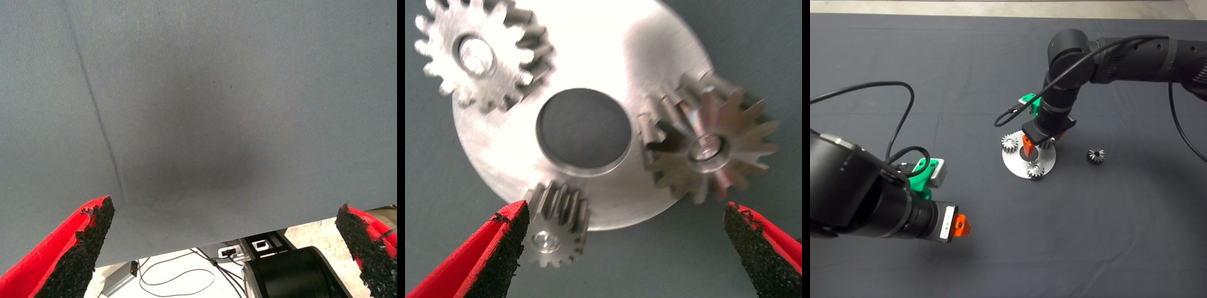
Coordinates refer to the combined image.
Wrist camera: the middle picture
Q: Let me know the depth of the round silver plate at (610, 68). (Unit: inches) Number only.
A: 4.3
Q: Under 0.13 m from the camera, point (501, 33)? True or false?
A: true
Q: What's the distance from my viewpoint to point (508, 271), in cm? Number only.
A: 7.8
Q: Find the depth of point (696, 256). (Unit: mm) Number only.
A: 175
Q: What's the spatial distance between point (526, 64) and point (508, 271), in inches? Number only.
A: 2.9
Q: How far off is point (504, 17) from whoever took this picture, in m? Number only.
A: 0.079
